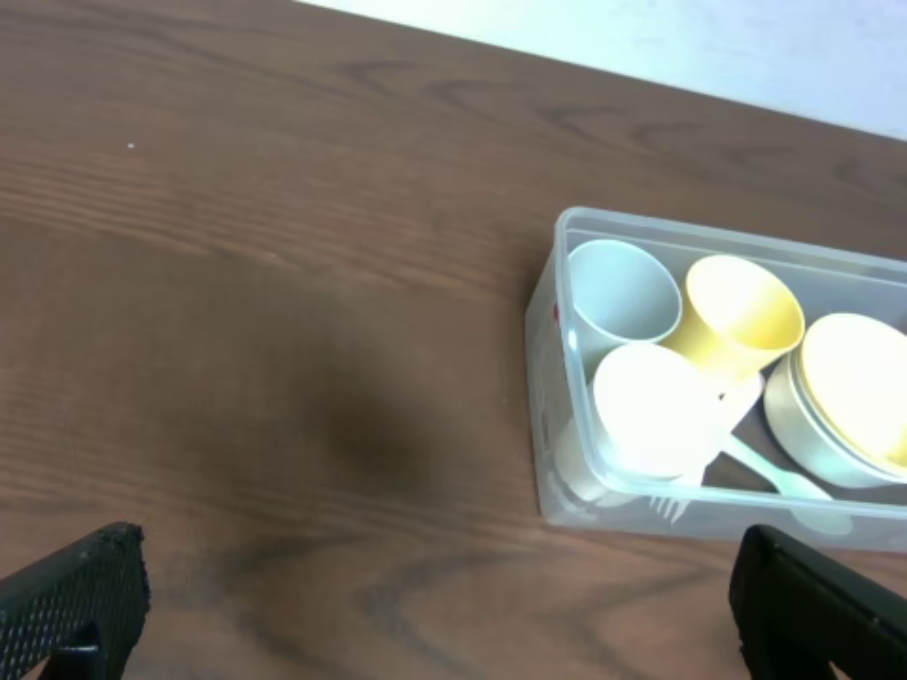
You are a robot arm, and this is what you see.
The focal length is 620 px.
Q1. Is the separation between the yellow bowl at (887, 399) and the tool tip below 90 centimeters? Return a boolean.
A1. True

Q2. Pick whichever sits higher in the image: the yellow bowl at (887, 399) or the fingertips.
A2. The yellow bowl at (887, 399)

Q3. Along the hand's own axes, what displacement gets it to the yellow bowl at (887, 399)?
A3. Right 30.8 centimeters; down 14.6 centimeters; forward 28.9 centimeters

